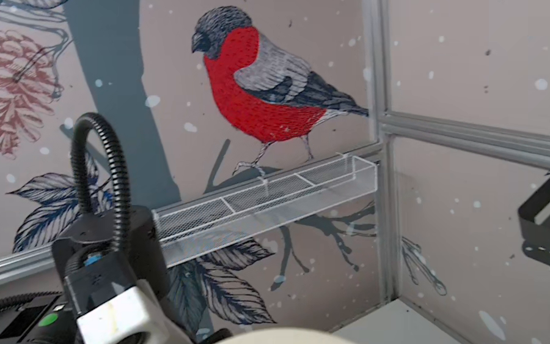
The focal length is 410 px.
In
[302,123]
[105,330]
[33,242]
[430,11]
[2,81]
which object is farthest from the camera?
[302,123]

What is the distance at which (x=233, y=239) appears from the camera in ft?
2.321

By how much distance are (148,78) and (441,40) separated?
514mm

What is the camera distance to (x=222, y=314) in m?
0.858

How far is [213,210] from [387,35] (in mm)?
480

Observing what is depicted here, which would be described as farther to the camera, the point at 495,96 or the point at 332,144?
the point at 332,144

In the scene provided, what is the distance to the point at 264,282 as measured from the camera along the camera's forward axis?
889 mm

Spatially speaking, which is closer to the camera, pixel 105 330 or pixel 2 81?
pixel 105 330

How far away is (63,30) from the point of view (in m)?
0.644

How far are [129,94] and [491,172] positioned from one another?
0.635 meters

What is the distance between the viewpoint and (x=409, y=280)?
0.989m

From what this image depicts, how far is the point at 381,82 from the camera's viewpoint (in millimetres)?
891

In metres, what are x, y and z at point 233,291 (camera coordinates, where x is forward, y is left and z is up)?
(0.860, 0.088, -0.240)

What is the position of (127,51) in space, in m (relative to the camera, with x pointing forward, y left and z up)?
(0.688, 0.237, 0.177)

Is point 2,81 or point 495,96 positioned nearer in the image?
point 2,81

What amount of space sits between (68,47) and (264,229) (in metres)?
0.408

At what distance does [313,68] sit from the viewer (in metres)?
0.841

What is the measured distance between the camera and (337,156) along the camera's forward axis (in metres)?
0.886

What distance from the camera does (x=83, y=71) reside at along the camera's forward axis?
2.179 ft

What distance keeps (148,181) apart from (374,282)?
619 millimetres

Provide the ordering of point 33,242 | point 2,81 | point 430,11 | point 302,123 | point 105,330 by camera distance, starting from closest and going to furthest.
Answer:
point 105,330
point 2,81
point 33,242
point 430,11
point 302,123

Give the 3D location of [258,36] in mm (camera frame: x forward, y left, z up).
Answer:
(779, 30, 224)

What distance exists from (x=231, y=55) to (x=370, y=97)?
32.3 cm
